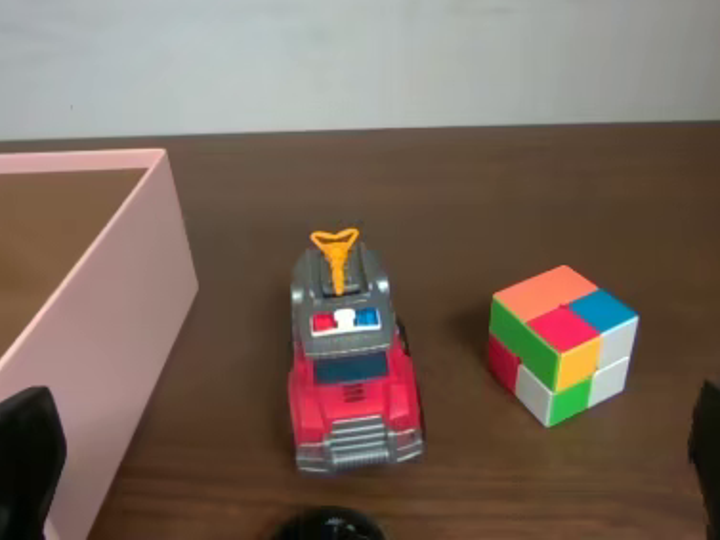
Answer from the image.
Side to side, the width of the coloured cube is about 73 millimetres.
